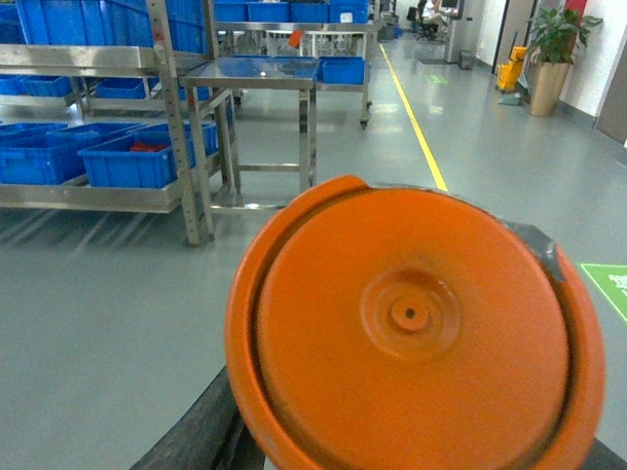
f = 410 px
the point at (67,5) vs the point at (411,201), which is further away
The point at (67,5).
Can you estimate how far the point at (440,337) is from the point at (67,5)? (Unit: metres)
1.79 metres.
Farther one, the point at (76,27) or the point at (134,182)?
The point at (134,182).
From this vantage point, how far off is the point at (488,227)? (Unit: metres)
0.07 metres.
Where along the depth axis is the point at (440,337), counting from the camera? (Unit: metres)
0.07 metres.
From this vantage point, how far off is the point at (75,1)? (Unit: metres)
1.40 metres.
Calculate the distance from the point at (75,1) to the point at (411,201). (Unit: metres)
1.75 metres.
